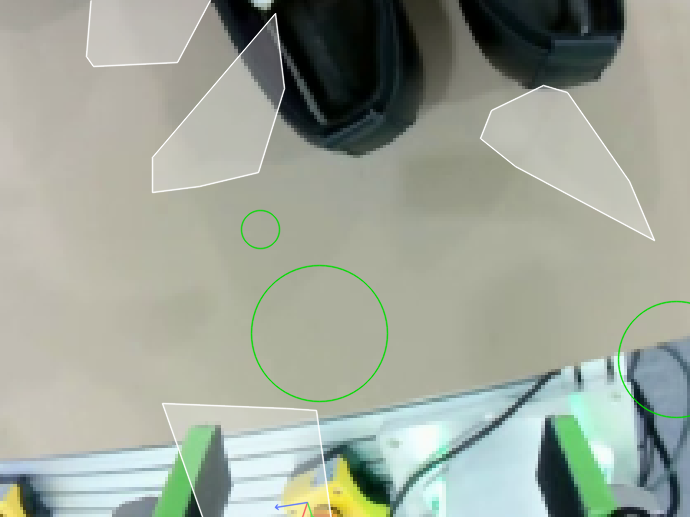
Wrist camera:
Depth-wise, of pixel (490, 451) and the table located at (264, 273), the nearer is the table located at (264, 273).
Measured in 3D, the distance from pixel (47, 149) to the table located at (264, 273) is 17 centimetres.
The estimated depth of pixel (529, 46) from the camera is 20 centimetres.
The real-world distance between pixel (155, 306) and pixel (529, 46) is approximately 28 centimetres.
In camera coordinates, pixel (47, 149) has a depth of 35 centimetres.
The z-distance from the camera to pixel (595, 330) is 33 centimetres.
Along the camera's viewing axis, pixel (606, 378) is 49 centimetres out.
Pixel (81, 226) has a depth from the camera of 36 centimetres.
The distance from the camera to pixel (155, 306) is 38 centimetres.
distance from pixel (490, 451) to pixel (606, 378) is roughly 13 centimetres
